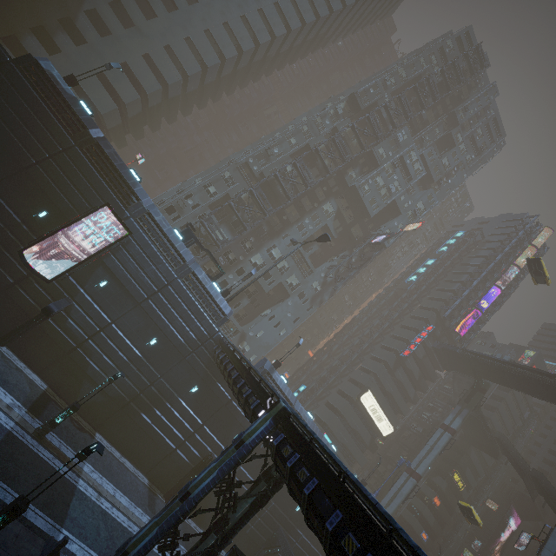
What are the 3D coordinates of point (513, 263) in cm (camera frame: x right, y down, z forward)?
(4876, -296, 5747)

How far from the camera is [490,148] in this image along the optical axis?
61188mm

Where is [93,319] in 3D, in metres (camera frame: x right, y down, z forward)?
(-14.09, 3.15, 21.22)

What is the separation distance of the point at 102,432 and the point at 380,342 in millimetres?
46438

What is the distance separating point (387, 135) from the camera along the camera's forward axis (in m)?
46.2

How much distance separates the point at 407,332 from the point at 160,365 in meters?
44.9

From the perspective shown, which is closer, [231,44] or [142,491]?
[142,491]

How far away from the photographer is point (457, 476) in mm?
55219

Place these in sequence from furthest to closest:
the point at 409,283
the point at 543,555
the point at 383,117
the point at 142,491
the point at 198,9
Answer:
the point at 409,283
the point at 383,117
the point at 198,9
the point at 543,555
the point at 142,491

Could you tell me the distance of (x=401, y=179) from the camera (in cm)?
4756

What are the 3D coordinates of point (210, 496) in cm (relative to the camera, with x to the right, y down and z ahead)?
(-623, 2023, 2573)

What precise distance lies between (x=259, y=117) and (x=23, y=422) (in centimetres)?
7715

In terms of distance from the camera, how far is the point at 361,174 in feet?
151

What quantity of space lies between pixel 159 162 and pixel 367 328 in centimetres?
5985

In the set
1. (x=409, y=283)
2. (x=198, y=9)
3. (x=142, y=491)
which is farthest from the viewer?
(x=409, y=283)

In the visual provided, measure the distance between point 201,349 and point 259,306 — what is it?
22407mm

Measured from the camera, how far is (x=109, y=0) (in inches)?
1271

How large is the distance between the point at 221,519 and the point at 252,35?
52.9 m

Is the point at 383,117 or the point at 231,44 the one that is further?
the point at 383,117

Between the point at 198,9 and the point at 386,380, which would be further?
the point at 386,380

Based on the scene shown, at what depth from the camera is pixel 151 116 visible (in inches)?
1594

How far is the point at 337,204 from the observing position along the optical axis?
46.2m

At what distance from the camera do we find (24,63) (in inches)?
751
